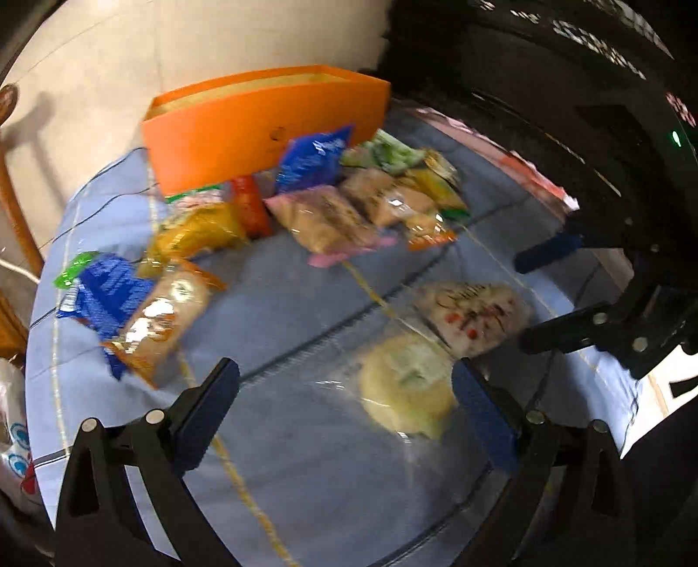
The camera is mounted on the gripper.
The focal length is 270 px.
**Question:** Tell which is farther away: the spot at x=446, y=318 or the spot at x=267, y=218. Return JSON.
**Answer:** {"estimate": "spot at x=267, y=218"}

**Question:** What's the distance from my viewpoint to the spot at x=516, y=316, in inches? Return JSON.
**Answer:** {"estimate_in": 6.2}

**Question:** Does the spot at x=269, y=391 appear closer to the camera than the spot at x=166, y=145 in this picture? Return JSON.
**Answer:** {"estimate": true}

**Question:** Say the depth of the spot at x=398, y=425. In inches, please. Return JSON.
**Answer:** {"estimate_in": 5.3}

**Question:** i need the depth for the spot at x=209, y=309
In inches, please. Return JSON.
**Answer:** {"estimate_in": 7.6}

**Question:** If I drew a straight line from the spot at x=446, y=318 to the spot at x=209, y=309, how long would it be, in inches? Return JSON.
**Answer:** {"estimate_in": 6.9}

